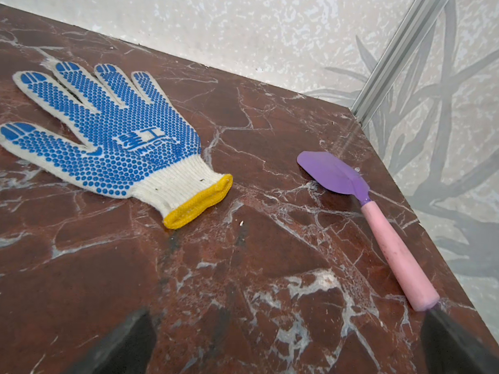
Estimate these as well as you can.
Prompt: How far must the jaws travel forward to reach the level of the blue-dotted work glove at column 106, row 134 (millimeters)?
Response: 172 millimeters

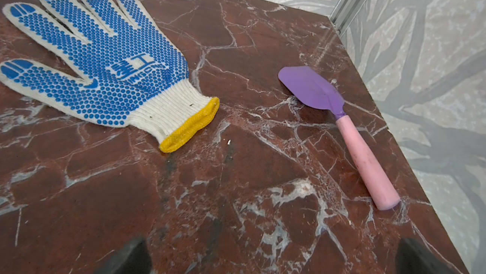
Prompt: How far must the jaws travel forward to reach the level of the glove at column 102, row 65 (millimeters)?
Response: 176 millimeters

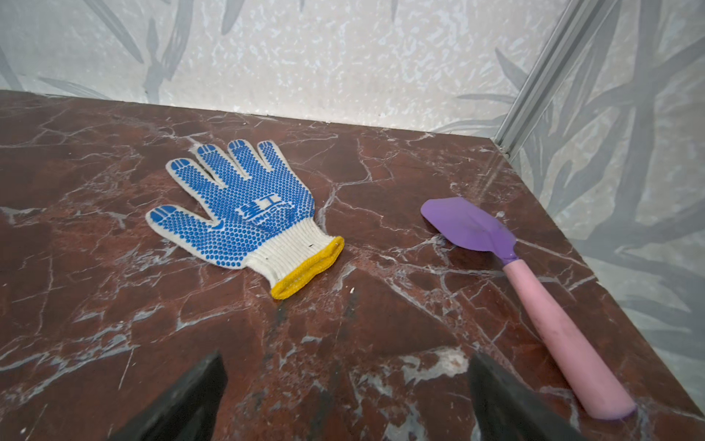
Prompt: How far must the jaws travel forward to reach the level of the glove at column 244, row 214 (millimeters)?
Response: 160 millimeters

